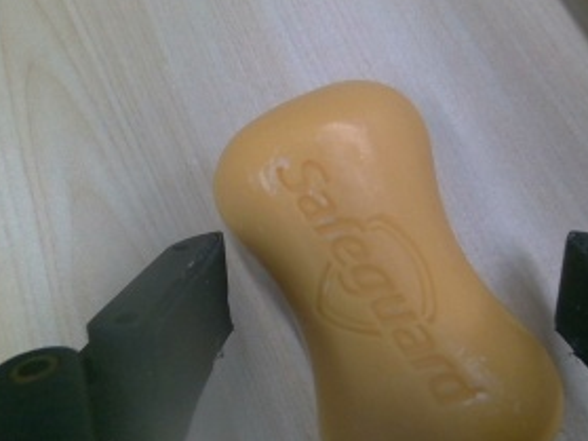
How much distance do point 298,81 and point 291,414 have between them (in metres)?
0.09

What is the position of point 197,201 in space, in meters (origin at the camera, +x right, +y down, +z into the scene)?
(-0.026, -0.005, 0.130)

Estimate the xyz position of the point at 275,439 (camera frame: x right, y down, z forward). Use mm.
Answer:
(-4, 54, 114)

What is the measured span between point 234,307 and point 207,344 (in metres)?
0.04

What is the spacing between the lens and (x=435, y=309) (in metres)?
0.08

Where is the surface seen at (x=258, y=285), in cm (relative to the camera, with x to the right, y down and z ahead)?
(-0.9, 1.7, 12.2)

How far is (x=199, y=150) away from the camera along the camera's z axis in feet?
0.44

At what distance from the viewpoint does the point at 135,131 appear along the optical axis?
0.14m

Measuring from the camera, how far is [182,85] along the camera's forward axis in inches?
5.45

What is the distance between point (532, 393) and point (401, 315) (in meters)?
0.03

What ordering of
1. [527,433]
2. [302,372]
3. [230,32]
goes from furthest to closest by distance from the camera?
[230,32]
[302,372]
[527,433]

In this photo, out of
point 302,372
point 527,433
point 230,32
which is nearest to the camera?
point 527,433

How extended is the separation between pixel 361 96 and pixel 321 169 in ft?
0.07

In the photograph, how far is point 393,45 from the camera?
128mm

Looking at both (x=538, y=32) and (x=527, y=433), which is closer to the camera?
(x=527, y=433)

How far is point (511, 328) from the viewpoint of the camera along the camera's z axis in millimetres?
85

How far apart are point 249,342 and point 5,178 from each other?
0.285 feet

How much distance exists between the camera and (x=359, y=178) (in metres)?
0.09

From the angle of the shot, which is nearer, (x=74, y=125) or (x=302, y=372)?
(x=302, y=372)

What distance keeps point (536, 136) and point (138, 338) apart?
0.11m

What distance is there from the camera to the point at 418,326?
0.08m

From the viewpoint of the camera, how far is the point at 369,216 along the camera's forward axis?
0.297 feet

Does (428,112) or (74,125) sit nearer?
(428,112)
